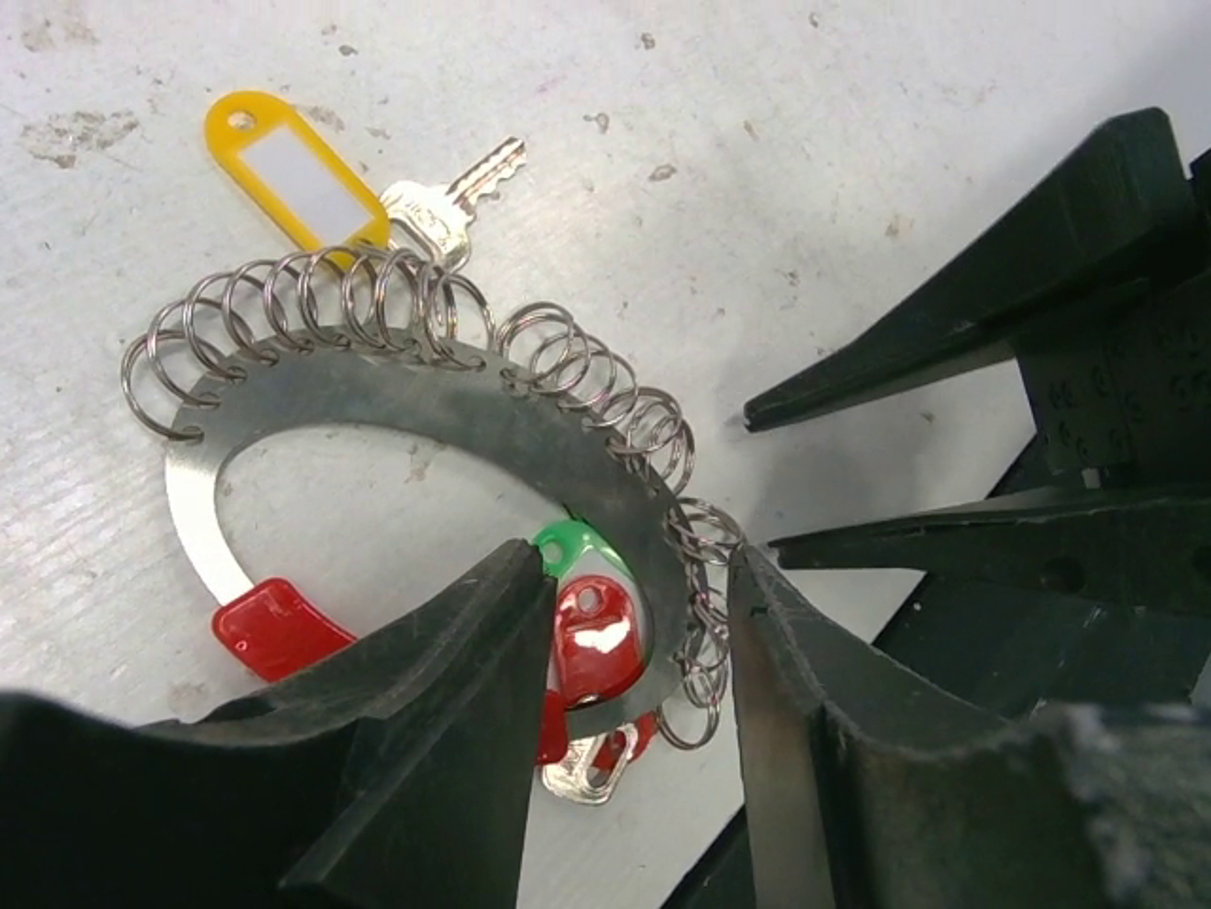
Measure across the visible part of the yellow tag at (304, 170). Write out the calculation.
Real size: about 2.2 cm
Edges: (265, 208), (329, 147)
Size in the image = sqrt((329 - 265)^2 + (208 - 147)^2) = 88 px
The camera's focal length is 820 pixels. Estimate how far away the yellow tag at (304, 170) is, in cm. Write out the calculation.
Depth = focal length * real size / size in the image = 820 * 2.2 / 88 = 20.5 cm
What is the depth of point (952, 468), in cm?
29.1
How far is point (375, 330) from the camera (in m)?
0.197
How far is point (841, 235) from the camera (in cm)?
28.2
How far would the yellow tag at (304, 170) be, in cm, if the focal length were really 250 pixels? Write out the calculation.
Depth = focal length * real size / size in the image = 250 * 2.2 / 88 = 6.2 cm
